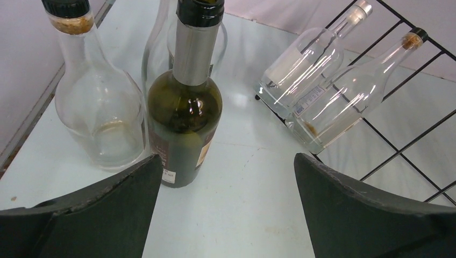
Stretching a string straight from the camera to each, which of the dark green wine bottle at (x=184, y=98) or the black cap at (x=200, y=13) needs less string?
the black cap
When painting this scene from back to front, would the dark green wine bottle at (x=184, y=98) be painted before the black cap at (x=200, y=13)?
yes
